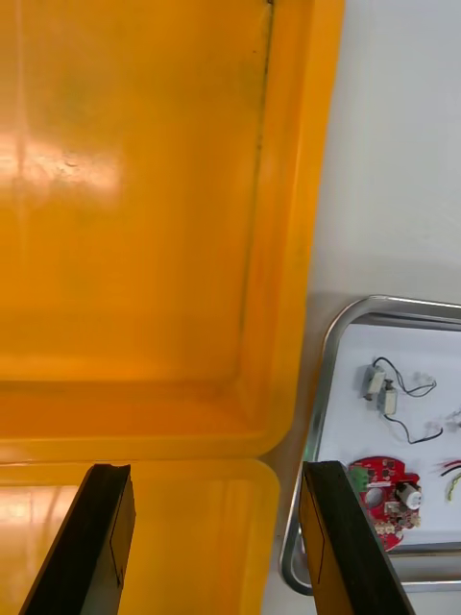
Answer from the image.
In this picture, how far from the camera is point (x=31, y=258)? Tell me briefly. 24.9 cm.
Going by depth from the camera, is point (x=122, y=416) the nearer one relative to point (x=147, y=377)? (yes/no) yes
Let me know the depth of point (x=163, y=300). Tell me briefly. 26.9 cm, roughly.
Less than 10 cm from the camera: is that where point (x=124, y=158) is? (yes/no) no
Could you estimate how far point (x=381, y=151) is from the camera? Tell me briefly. 27.4 cm from the camera.
